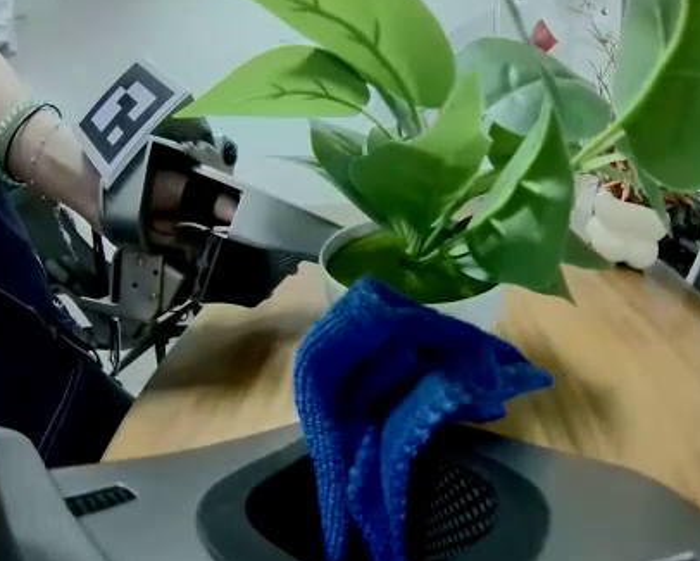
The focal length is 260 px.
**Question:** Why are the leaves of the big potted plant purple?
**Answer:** They aren't purple; the leaves are green.

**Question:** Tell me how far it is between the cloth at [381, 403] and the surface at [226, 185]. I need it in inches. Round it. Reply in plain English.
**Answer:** About 5 inches.

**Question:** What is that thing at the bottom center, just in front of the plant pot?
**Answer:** A crumpled blue cloth

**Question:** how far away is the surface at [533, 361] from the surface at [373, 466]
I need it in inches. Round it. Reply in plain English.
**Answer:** About 6 inches, straight-line.

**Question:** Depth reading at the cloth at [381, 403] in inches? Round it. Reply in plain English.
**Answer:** The depth is 3 inches.

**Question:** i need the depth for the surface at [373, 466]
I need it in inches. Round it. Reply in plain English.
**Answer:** The surface at [373, 466] sits about 3 inches away.

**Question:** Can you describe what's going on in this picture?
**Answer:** A hand-held gripper with a black-and-white square marker reaches toward a potted leafy plant on a wooden table, with a crumpled cloth in the foreground.

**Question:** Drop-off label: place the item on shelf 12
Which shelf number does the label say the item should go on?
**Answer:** Shelf 12

